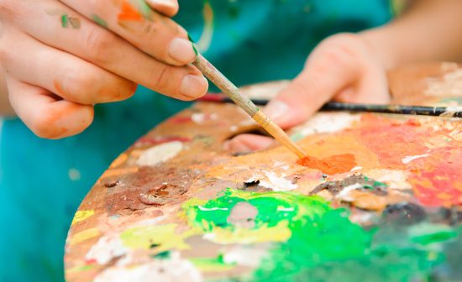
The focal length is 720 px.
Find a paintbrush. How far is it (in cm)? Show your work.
Pixel: (245, 104)
Edges: (196, 58), (304, 156)
Size in pixels = √((304 − 196)² + (156 − 58)²) = 146 px
True size ≈ 8.5 cm
Depth = focal length × true size ÷ size in pixels = 720 × 8.5 ÷ 146 = 41.9 cm
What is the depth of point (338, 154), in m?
0.422
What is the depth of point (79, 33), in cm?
39.2
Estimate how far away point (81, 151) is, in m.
0.593
